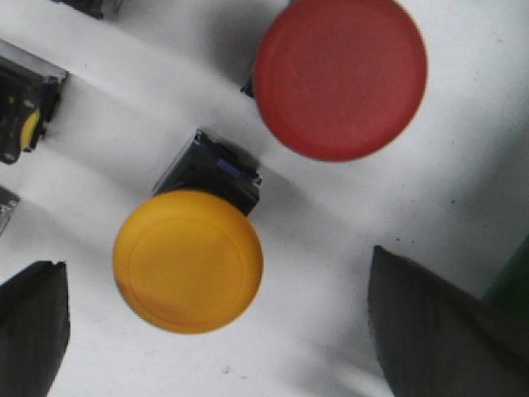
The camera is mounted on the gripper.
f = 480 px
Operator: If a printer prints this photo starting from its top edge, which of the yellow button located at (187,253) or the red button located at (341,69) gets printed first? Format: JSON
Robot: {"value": "the red button"}
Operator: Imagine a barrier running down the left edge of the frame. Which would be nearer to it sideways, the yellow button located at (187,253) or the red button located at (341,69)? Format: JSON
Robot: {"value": "the yellow button"}
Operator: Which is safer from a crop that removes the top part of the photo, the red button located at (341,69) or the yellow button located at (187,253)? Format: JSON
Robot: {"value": "the yellow button"}
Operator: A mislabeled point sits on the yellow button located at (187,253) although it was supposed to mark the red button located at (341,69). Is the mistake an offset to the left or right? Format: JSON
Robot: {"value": "left"}
